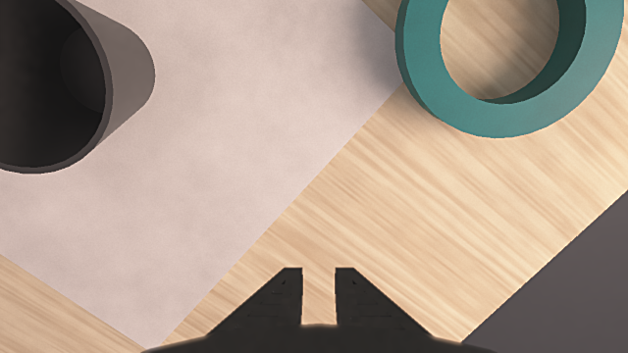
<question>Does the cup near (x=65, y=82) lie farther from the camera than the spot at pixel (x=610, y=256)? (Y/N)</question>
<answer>N</answer>
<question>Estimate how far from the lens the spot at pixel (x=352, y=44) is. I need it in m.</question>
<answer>approximately 0.236 m</answer>
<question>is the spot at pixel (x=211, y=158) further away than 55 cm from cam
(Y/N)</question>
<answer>N</answer>
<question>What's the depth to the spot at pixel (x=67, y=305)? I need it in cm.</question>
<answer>approximately 29.0 cm</answer>
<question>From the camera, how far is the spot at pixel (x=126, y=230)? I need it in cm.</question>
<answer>approximately 27.1 cm</answer>
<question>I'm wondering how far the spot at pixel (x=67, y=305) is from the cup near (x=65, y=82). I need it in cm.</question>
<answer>approximately 15.9 cm</answer>
